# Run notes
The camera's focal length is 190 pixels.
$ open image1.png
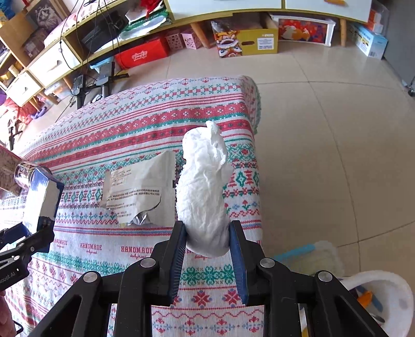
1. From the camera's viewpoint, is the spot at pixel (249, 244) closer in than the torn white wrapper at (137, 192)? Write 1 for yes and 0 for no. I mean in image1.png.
1
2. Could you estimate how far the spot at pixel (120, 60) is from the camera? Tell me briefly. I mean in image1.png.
Its depth is about 82.7 cm.
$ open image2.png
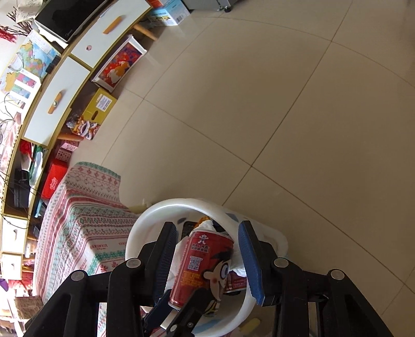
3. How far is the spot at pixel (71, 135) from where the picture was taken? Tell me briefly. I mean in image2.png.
Depth: 91.9 cm.
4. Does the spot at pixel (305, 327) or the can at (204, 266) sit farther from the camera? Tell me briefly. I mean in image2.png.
The can at (204, 266) is farther.
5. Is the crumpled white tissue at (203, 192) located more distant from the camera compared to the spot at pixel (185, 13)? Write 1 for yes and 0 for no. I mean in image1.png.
0
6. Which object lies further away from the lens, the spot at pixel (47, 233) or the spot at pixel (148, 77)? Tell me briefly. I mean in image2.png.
Probably the spot at pixel (148, 77).
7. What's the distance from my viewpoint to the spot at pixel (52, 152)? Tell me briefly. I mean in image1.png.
The camera is 28.2 cm from the spot at pixel (52, 152).
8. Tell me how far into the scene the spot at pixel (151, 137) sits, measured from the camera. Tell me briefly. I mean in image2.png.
Depth: 71.8 cm.
